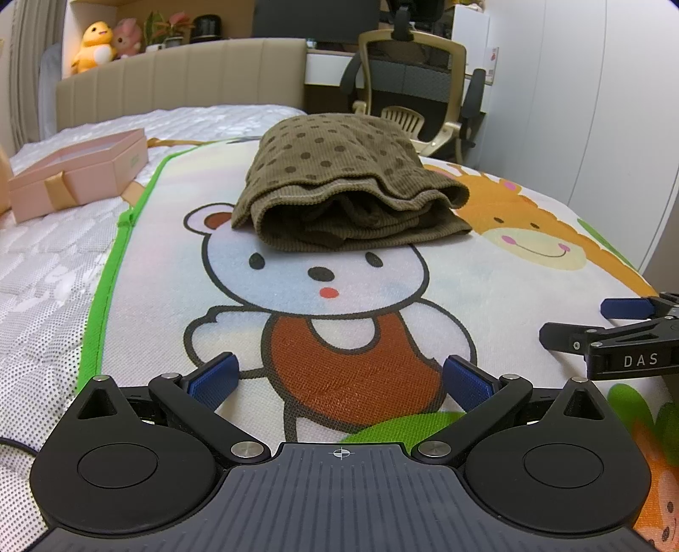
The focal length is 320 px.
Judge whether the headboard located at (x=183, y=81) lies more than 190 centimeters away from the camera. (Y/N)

N.

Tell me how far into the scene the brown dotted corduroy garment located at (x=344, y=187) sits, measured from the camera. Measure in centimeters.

23.5 centimeters.

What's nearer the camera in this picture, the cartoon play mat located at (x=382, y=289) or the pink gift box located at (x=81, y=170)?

The cartoon play mat.

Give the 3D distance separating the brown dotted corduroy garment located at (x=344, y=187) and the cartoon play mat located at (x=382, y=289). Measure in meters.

0.082 meters.

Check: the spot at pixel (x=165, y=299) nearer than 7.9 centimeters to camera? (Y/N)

N.

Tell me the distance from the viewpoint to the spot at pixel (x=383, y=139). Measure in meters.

0.329 meters.

